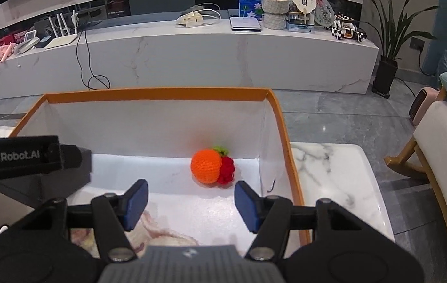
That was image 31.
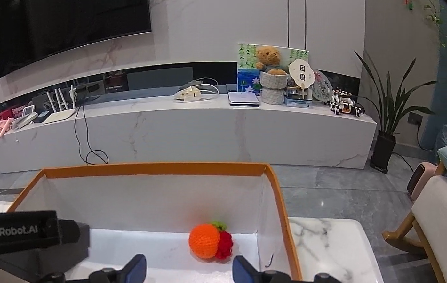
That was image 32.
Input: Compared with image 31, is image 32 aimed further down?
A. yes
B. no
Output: B. no
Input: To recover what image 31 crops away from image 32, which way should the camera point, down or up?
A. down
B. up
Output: B. up
